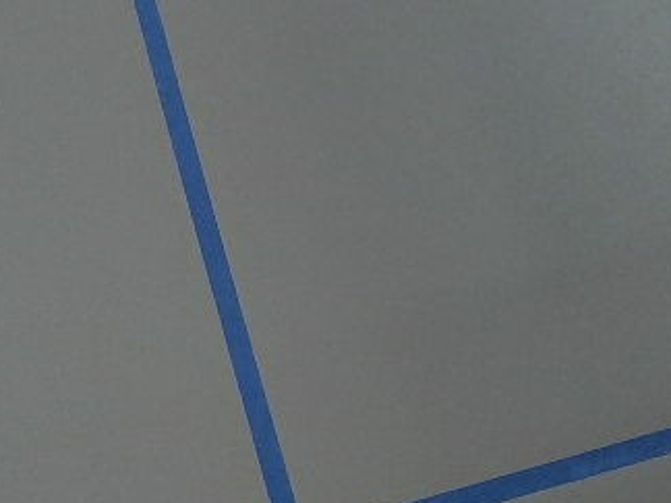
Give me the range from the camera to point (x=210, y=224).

That's 16.6 in.

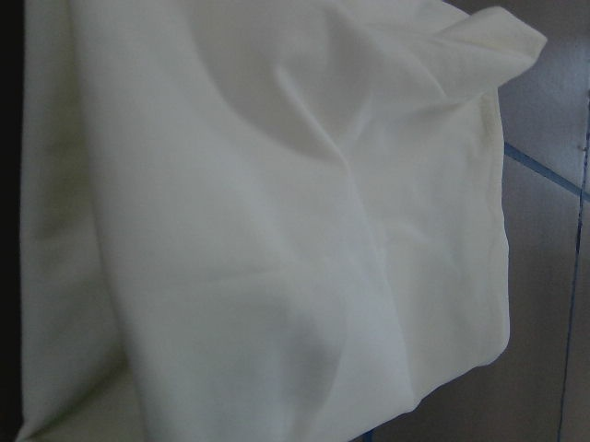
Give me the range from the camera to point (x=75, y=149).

That's 5.7 in.

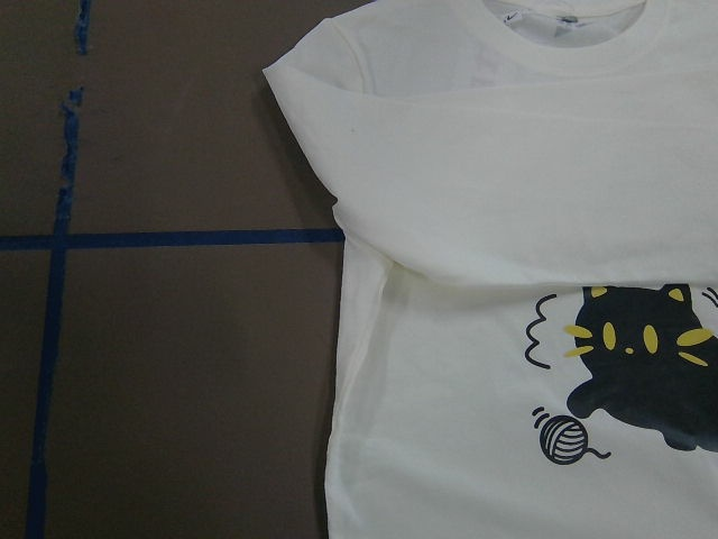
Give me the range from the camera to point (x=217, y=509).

That's 12.2 in.

